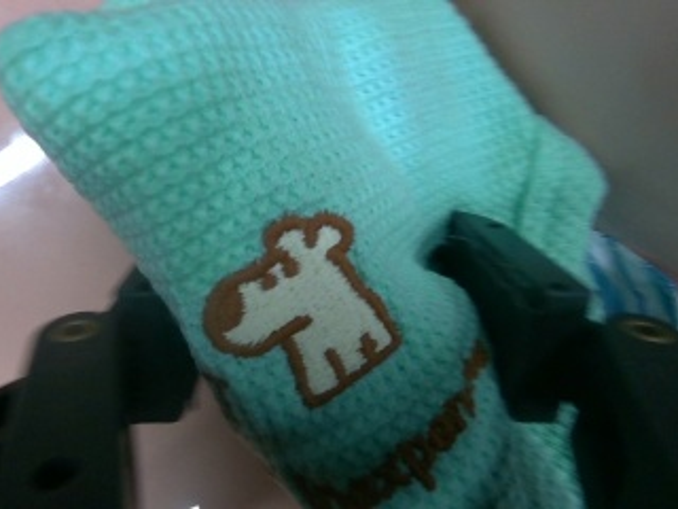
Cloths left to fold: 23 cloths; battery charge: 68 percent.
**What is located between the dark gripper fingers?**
A teal knitted cloth.

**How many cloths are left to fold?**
There are 23 cloths left to fold.

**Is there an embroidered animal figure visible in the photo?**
Yes, there is.

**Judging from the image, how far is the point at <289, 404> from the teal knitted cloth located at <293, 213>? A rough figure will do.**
Roughly 0.03 m.

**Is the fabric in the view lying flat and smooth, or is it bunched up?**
It is bunched up.

